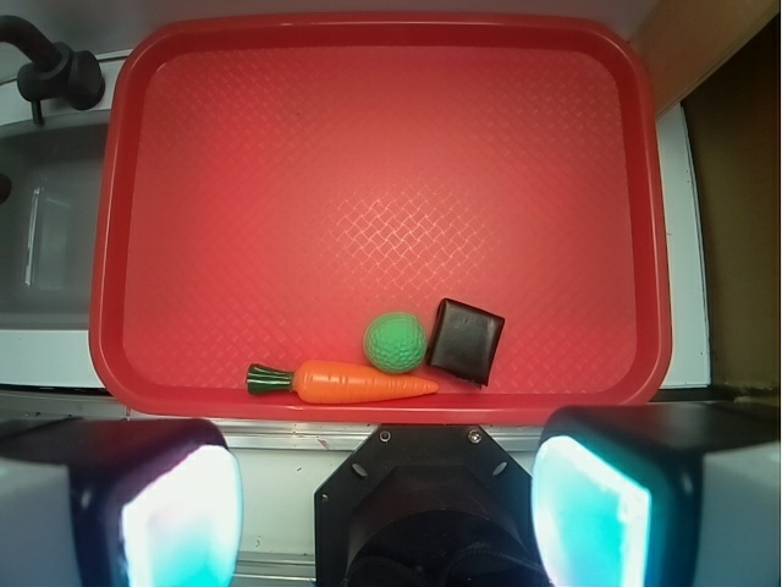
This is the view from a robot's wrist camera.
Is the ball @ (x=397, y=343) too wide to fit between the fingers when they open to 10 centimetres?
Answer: No
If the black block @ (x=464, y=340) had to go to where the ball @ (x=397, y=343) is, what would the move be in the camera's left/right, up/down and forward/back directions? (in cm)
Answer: left: 4.6, down: 0.1, back: 0.6
